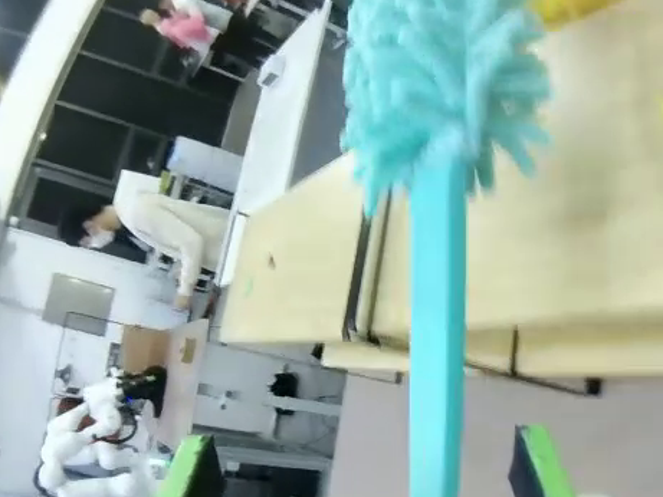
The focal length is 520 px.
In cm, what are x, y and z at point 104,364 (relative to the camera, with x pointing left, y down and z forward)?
(263.3, 128.5, 549.0)

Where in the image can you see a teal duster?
(437, 299)

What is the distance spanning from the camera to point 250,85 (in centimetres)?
584.2

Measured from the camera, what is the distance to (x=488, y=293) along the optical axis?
304 millimetres

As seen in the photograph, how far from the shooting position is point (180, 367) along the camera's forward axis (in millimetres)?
2263

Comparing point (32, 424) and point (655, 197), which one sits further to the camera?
point (32, 424)

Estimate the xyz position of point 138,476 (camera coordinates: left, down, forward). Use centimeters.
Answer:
(84.4, 96.3, 198.1)

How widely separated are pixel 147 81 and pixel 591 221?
6.16 metres

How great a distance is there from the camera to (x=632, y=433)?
1.615 ft

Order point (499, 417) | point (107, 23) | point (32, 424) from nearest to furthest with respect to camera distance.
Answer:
point (499, 417)
point (32, 424)
point (107, 23)

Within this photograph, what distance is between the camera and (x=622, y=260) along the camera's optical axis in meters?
0.23

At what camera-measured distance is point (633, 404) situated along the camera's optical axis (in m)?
0.50

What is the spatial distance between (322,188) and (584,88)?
1.075 ft

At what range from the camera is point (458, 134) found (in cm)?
19.7

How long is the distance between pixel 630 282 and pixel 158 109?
6.11m

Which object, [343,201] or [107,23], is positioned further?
[107,23]

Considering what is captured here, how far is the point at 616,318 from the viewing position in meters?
0.23

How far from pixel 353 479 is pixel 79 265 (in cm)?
549.7
